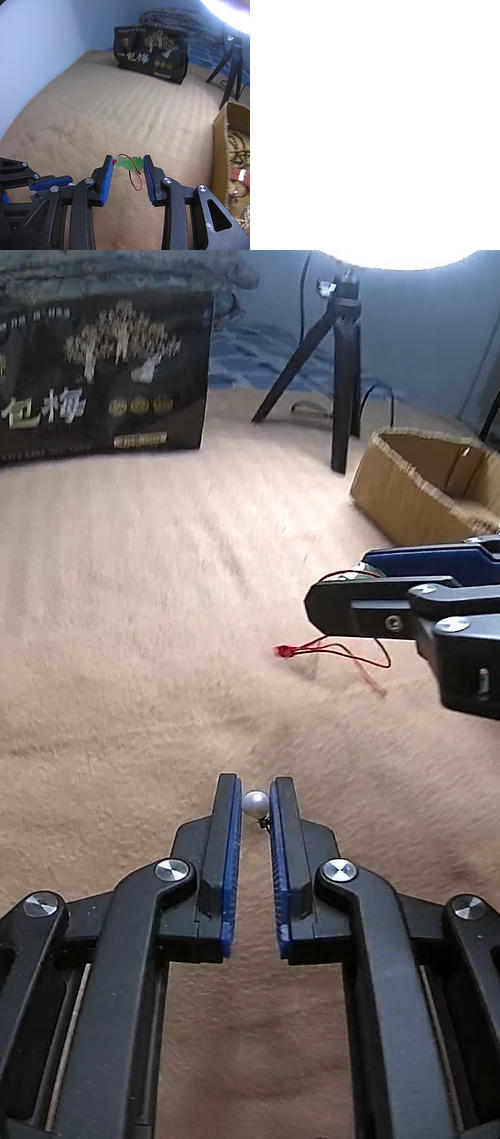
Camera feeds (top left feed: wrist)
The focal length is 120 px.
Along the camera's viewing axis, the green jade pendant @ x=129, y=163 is 11.4 cm out.
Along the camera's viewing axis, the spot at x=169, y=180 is 7.2 cm out.
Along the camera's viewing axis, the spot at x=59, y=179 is 11.5 cm out.
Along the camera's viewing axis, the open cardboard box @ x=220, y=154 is 12.5 cm out.
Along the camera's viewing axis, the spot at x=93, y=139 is 20.8 cm out.
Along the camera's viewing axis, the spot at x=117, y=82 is 31.3 cm out.
